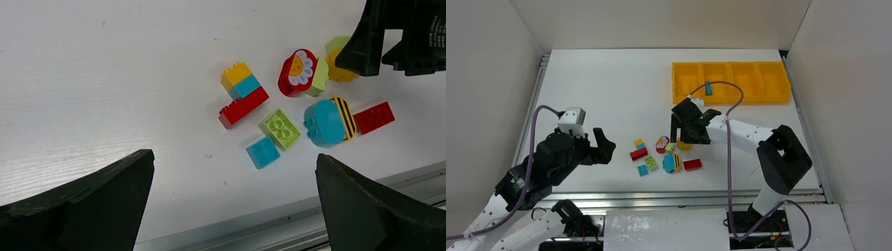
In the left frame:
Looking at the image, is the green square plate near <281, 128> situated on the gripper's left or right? Right.
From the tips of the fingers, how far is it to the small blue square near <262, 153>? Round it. Roughly 24 centimeters.
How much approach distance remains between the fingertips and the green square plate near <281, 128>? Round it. Roughly 17 centimeters.
